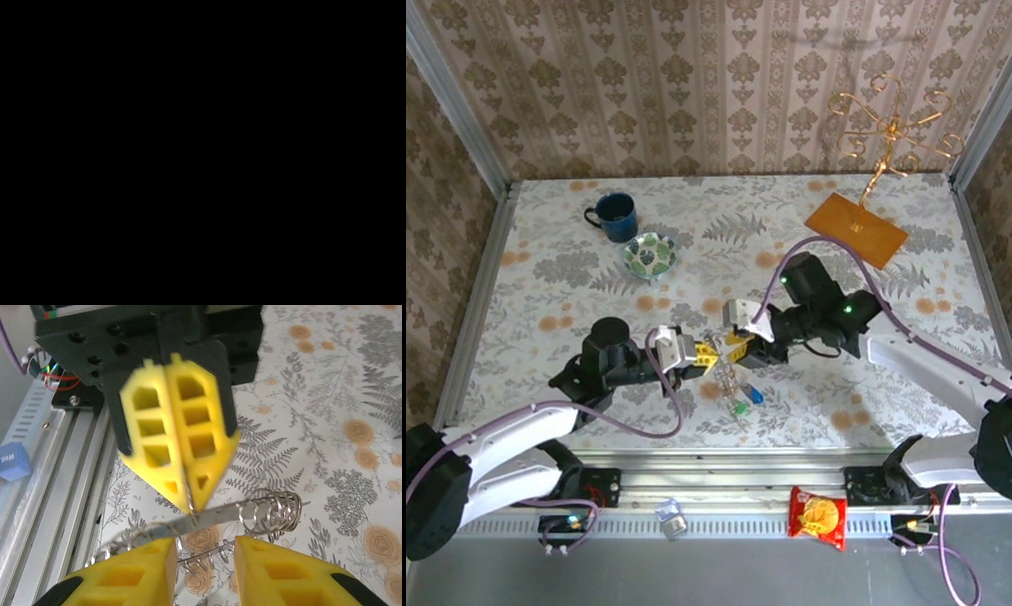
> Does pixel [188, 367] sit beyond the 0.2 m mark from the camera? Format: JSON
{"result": false}
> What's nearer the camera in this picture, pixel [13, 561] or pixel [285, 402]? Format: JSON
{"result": "pixel [13, 561]"}
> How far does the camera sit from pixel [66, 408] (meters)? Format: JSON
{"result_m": 0.343}
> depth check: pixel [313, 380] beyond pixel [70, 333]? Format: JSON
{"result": true}
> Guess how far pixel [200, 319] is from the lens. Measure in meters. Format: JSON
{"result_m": 0.098}
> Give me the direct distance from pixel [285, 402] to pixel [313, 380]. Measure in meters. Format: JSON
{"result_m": 0.068}
